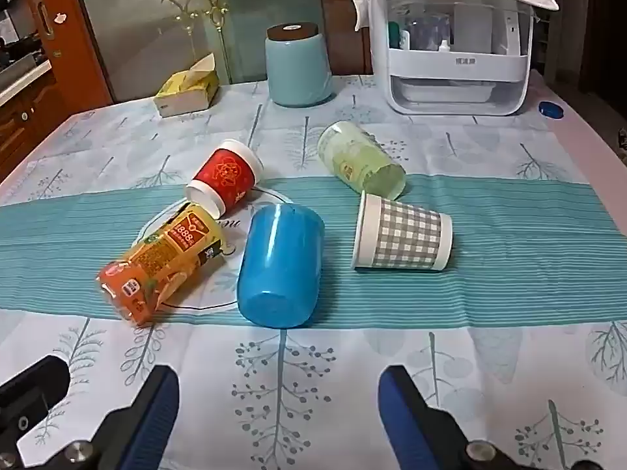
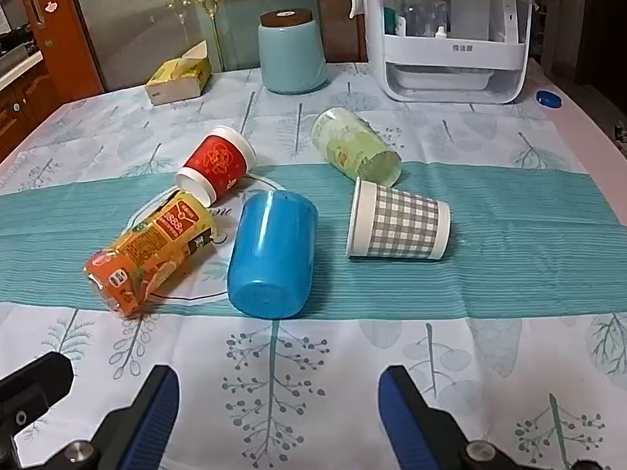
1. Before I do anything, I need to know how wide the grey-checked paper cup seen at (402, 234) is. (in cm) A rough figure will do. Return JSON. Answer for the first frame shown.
{"answer_cm": 6}
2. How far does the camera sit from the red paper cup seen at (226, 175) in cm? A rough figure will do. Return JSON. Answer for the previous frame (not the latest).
{"answer_cm": 43}
